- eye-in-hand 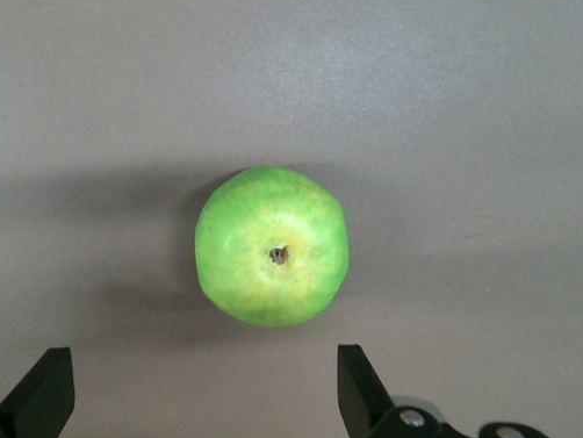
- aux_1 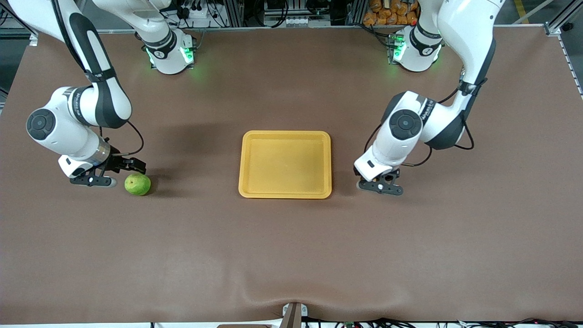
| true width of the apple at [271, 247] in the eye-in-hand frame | 7 centimetres |
